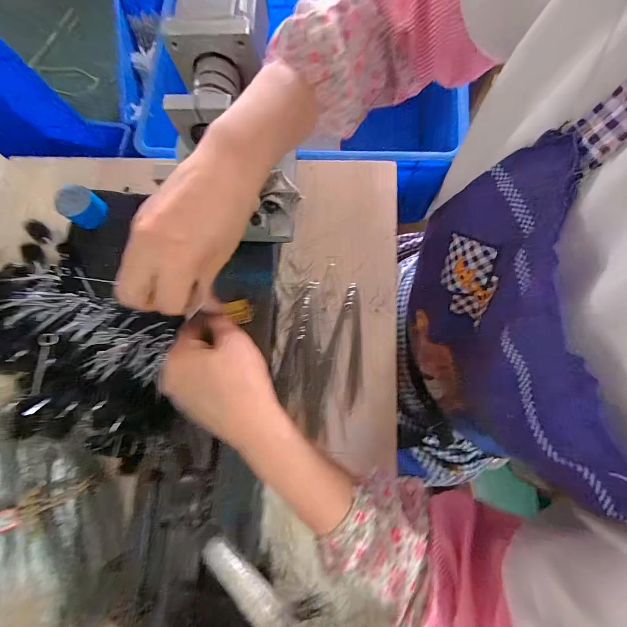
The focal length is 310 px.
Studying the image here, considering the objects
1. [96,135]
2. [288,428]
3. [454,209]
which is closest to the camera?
[288,428]

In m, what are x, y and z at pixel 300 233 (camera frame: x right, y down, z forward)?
(-0.018, -0.113, 0.439)

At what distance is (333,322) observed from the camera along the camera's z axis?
1.351ft

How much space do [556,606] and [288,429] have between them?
0.571ft

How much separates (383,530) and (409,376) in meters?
0.215

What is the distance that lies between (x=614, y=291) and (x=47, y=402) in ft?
1.389

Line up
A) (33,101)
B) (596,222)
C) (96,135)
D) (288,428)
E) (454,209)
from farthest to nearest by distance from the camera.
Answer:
1. (96,135)
2. (33,101)
3. (454,209)
4. (288,428)
5. (596,222)

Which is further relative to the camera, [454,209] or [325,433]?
[325,433]

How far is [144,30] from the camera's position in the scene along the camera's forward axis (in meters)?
1.131

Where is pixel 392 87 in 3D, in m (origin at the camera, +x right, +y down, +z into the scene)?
(0.073, -0.209, 0.288)

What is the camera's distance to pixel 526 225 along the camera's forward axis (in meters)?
0.192

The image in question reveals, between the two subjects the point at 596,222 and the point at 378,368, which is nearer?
the point at 596,222

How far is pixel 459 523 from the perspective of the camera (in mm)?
233

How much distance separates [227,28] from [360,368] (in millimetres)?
377

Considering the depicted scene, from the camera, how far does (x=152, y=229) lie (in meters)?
0.202

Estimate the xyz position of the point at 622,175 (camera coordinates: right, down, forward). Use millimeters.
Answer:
(147, -65, 149)

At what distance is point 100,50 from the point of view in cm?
138.3

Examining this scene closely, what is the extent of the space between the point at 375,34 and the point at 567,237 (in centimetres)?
21.1

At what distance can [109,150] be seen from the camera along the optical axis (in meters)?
1.034

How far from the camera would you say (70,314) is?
38.6 centimetres

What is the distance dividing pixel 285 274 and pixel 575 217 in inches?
12.54

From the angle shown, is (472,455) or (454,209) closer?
(454,209)

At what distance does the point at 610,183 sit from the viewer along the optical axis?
0.153 meters
